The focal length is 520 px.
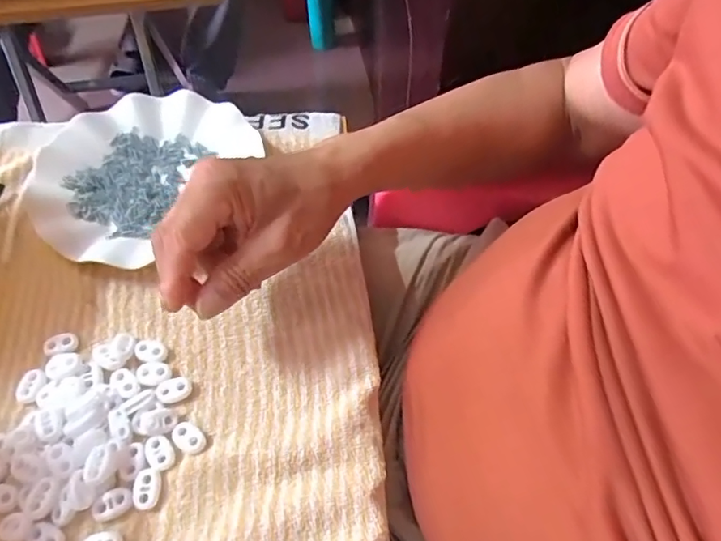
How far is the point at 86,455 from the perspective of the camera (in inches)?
12.05

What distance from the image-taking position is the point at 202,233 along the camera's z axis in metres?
0.28

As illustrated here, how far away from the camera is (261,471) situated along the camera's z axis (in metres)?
0.31

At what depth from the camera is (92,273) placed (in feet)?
1.28

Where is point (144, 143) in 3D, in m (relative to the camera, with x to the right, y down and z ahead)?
(-0.190, -0.112, 0.457)

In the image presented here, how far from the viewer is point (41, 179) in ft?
1.36

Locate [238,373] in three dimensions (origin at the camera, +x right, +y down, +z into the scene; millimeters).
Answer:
(-82, 70, 350)

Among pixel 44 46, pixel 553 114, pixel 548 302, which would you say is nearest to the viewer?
pixel 548 302

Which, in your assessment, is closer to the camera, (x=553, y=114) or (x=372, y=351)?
(x=372, y=351)

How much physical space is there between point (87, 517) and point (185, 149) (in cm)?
29.5

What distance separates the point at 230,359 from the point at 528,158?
0.29 m

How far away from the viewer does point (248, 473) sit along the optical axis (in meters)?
0.31

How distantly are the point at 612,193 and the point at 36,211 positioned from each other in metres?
0.39

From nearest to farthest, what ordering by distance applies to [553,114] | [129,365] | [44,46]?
[129,365], [553,114], [44,46]

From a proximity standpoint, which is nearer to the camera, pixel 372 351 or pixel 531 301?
pixel 531 301

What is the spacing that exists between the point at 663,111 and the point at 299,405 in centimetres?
26.3

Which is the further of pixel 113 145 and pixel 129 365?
pixel 113 145

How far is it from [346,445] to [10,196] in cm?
34.8

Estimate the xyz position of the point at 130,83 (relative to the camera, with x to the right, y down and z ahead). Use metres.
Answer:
(-0.554, -0.452, 1.251)

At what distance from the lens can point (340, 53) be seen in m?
1.52

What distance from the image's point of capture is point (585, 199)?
0.30 meters

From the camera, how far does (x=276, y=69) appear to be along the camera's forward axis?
4.671ft

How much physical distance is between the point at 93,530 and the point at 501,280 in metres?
0.28
